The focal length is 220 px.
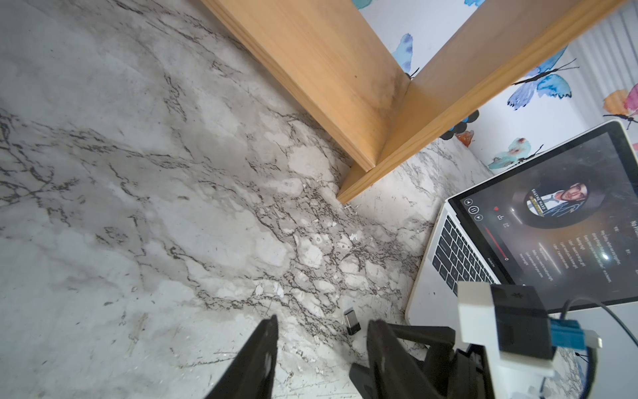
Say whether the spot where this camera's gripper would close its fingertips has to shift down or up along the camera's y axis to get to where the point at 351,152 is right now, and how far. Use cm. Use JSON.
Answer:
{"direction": "up", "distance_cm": 9.4}

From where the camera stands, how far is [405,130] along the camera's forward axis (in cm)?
19.2

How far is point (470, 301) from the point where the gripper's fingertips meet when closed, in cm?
9.0

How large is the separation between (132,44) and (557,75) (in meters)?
0.607

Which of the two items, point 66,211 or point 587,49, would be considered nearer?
point 66,211

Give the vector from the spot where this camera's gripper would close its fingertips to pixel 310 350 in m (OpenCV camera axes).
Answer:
(-0.011, 0.078, 0.113)

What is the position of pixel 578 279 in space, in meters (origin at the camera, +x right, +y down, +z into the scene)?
(0.414, 0.114, 0.360)

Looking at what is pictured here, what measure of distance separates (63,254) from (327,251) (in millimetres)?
199

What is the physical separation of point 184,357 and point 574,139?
1.551 feet

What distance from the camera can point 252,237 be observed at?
20.5 centimetres

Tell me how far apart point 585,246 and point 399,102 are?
357mm

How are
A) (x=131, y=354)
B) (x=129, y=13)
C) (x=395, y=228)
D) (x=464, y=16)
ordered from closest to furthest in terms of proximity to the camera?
(x=131, y=354), (x=129, y=13), (x=395, y=228), (x=464, y=16)

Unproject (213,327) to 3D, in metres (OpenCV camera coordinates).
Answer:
(-0.084, 0.089, 0.172)

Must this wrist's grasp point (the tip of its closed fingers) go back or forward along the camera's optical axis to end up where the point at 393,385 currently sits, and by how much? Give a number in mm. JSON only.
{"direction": "back", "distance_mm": 31}

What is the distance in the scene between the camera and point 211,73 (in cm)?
22.4

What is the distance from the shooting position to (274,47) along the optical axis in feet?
0.568

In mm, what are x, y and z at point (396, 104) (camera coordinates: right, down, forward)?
(84, -103, 249)

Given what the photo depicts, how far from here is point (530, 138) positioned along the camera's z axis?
0.489 meters

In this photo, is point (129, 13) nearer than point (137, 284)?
No

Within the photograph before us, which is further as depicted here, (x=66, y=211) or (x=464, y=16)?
(x=464, y=16)

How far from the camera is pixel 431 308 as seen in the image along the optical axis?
0.993ft

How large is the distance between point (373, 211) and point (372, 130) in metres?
0.116

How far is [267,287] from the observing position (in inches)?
7.94

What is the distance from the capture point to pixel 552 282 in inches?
14.92

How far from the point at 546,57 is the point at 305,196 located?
0.199 m

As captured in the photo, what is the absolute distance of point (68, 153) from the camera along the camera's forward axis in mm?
152

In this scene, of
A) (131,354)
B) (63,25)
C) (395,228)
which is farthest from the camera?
(395,228)
